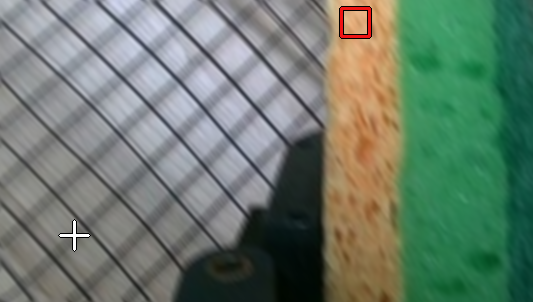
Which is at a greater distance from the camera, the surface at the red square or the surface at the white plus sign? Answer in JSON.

{"result": "surface at the white plus sign"}

